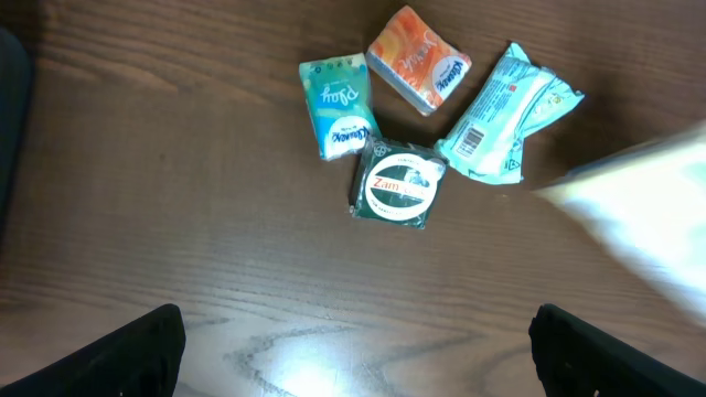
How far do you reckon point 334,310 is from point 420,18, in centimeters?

26.8

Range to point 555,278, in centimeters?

33.5

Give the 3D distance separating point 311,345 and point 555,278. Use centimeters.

23.3

